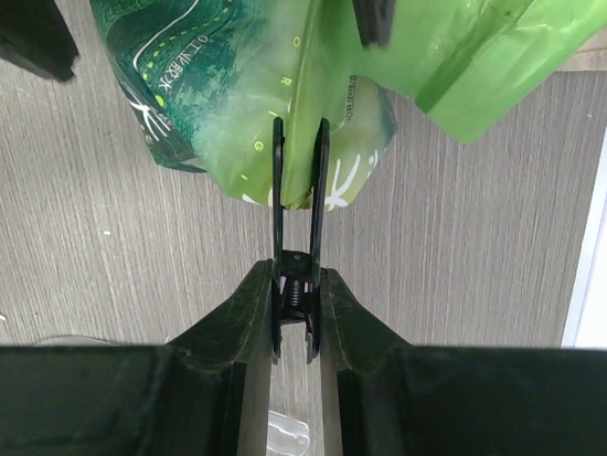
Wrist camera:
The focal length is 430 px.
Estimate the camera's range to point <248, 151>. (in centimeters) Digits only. 16.3
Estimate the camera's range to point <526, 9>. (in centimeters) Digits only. 14.5
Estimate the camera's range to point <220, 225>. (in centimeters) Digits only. 31.5
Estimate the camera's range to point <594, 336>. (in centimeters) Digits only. 44.5
